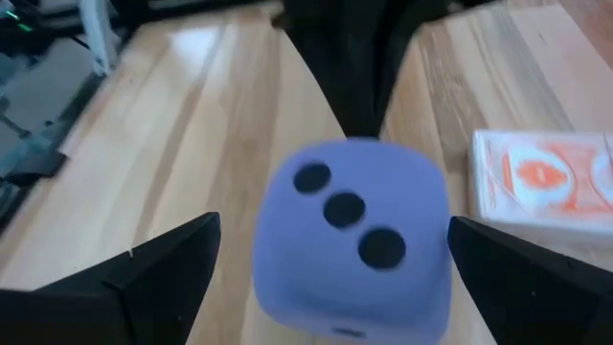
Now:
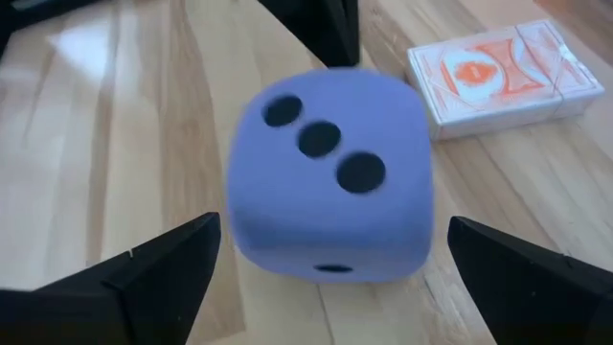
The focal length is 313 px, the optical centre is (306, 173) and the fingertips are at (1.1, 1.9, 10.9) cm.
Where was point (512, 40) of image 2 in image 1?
[596, 150]
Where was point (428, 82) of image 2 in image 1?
[485, 171]
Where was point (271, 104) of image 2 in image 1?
[301, 169]
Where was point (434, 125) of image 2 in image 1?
[476, 216]
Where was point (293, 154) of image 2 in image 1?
[317, 219]
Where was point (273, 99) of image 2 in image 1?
[304, 163]
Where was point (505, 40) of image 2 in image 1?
[587, 148]
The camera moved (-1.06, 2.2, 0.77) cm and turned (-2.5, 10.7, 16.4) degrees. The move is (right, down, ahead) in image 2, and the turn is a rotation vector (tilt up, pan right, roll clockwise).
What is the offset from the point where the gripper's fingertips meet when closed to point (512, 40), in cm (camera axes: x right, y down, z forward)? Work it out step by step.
In image 1: (596, 150)
Lens distortion: small
With the camera's turn undone = (596, 150) rotated by (2.5, -10.7, -16.4) degrees = (488, 77)
Disparity in y = 77 - 40 = 37 px
Pixels from centre = 77 - 173 = -96 px
Depth = (focal length × move down - pixels from centre × move ahead) / disparity = (313 × 2.2 - (-96) × 0.77) / 37 = (688.6 - (-73.92)) / 37 = 762.52 / 37 = 20.6 cm
Right of the camera ≈ 13.8 cm
Down from the camera ≈ -8.9 cm
Offset = (right, down, depth) - fingertips = (13.8, -8.9, 20.6) - (1.1, 1.9, 10.9) = (12.7, -10.8, 9.7) cm
Would the fingertips close on that exact spot? no
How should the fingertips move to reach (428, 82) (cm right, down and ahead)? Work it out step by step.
In image 1: (485, 171)
Lens distortion: small
With the camera's turn undone = (485, 171) rotated by (2.5, -10.7, -16.4) degrees = (407, 119)
Disparity in y = 119 - 82 = 37 px
Pixels from centre = 119 - 173 = -54 px
Depth = (focal length × move down - pixels from centre × move ahead) / disparity = (313 × 2.2 - (-54) × 0.77) / 37 = (688.6 - (-41.58)) / 37 = 730.18 / 37 = 19.7 cm
Right of the camera = (x - centre x) × depth / focal length = (428 - 306) × 19.7 / 313 = 7.7 cm
Down from the camera = (y - centre y) × depth / focal length = (82 - 173) × 19.7 / 313 = -5.7 cm
Offset = (right, down, depth) - fingertips = (7.7, -5.7, 19.7) - (1.1, 1.9, 10.9) = (6.6, -7.6, 8.8) cm
Would the fingertips close on that exact spot? no
